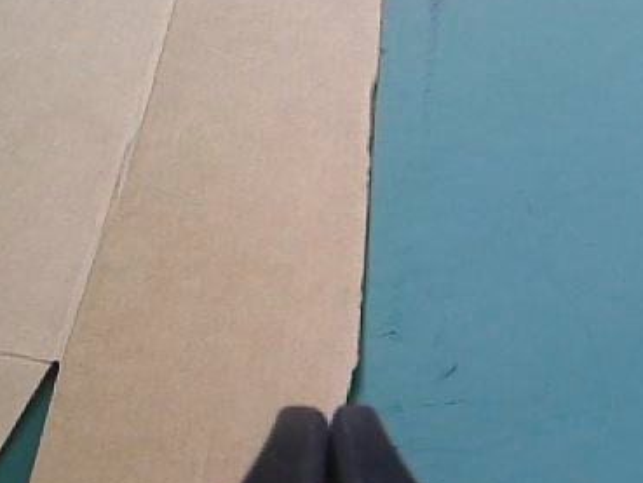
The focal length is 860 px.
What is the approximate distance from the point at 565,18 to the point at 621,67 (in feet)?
0.125

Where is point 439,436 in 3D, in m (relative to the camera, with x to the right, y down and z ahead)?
(0.035, 0.057, 0.253)

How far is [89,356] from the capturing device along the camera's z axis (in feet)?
0.912

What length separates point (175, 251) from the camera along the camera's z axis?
0.300 meters

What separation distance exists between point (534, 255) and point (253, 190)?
0.102 meters

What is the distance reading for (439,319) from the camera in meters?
0.278

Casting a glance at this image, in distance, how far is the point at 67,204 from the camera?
0.313 meters

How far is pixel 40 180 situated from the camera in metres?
0.319

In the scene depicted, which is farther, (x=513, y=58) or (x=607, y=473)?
(x=513, y=58)

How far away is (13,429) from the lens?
0.264 m

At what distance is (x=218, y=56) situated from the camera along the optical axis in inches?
14.55

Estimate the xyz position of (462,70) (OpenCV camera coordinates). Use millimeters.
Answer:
(57, -69, 350)

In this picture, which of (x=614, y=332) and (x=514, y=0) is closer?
(x=614, y=332)

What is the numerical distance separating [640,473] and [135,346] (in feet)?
0.524

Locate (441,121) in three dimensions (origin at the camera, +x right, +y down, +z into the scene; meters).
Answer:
(0.047, -0.047, 0.335)

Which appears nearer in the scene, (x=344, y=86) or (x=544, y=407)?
(x=544, y=407)

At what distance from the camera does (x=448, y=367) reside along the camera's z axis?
0.267 m

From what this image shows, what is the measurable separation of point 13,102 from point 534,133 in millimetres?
206

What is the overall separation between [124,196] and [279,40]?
108 mm

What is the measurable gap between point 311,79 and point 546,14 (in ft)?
0.349

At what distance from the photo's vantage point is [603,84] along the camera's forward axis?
13.34 inches
